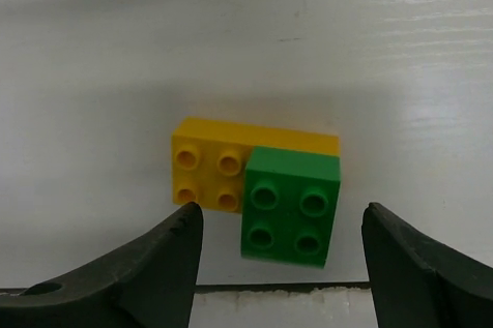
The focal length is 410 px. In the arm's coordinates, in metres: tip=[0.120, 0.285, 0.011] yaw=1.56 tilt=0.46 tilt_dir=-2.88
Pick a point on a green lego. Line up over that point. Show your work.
Green lego: at (292, 205)
Spot straight below the gripper: (280, 209)
Gap right in the picture ~ 0.006 m
Gap up in the picture ~ 0.009 m
Picture right, in the arm's axes = (cos(yaw), sin(yaw)) = (cos(1.56), sin(1.56)) = (0.011, 1.000)
Picture up, in the arm's axes = (-sin(yaw), cos(yaw)) = (-1.000, 0.011)
Move = gap right * picture right + gap up * picture up = 0.006 * (0.011, 1.000) + 0.009 * (-1.000, 0.011) = (-0.009, 0.006) m
New position = tip + move = (0.120, 0.285) + (-0.009, 0.006) = (0.111, 0.291) m
Length of the move = sqrt((-0.009)**2 + 0.006**2) = 0.011 m
Lined up before moving (within 0.02 m)? 0.011 < 0.02, so yes
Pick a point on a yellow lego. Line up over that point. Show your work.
Yellow lego: at (205, 170)
Spot straight below the gripper: (280, 209)
Gap right in the picture ~ -0.027 m
Gap up in the picture ~ 0.014 m
Picture right, in the arm's axes = (cos(yaw), sin(yaw)) = (cos(1.56), sin(1.56)) = (0.011, 1.000)
Picture up, in the arm's axes = (-sin(yaw), cos(yaw)) = (-1.000, 0.011)
Move = gap right * picture right + gap up * picture up = -0.027 * (0.011, 1.000) + 0.014 * (-1.000, 0.011) = (-0.014, -0.027) m
New position = tip + move = (0.120, 0.285) + (-0.014, -0.027) = (0.106, 0.258) m
Length of the move = sqrt((-0.014)**2 + (-0.027)**2) = 0.030 m
Lined up before moving (within 0.02 m)? 0.030 >= 0.02, so no
